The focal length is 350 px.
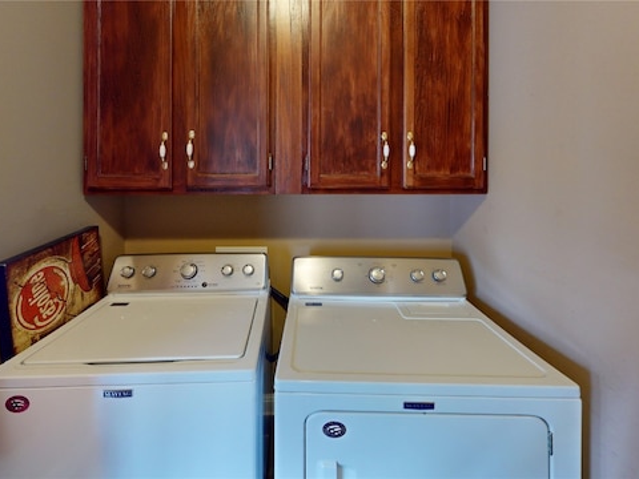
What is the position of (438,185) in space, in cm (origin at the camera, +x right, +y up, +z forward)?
(47, 22, 145)

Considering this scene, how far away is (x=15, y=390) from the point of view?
81cm

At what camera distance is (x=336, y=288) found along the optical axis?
1.52m

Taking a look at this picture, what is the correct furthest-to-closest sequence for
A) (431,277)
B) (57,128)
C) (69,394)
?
(431,277) > (57,128) > (69,394)

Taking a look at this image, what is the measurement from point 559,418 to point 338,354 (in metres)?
0.53

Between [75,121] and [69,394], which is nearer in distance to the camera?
[69,394]

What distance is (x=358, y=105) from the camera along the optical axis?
1.40 m

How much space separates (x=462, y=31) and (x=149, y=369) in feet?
5.24

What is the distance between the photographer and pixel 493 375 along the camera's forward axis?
2.98 feet

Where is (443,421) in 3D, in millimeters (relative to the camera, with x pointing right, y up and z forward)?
(290, -428, 852)

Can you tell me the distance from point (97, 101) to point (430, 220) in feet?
5.16

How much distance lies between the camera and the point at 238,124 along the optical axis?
4.53 feet

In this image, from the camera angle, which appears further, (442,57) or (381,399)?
(442,57)

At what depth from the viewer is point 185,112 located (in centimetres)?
137

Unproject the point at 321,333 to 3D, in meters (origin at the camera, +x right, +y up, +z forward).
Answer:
(0.00, -0.31, 1.15)

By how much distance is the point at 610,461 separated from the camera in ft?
3.00

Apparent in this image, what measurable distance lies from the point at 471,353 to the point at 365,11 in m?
1.28

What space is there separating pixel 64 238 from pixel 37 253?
144mm

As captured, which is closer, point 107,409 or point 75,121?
point 107,409

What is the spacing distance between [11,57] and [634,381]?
1858mm

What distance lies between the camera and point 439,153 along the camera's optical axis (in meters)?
1.44

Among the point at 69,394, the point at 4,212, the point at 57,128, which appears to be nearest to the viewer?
the point at 69,394

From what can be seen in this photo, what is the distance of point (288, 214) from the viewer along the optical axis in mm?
1789
